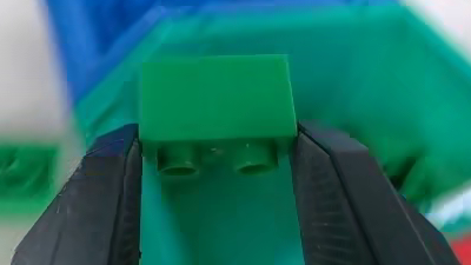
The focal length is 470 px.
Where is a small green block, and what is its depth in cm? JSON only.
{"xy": [207, 108], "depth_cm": 9.5}
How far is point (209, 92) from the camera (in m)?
0.097
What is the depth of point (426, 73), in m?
0.235
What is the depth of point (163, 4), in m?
0.313
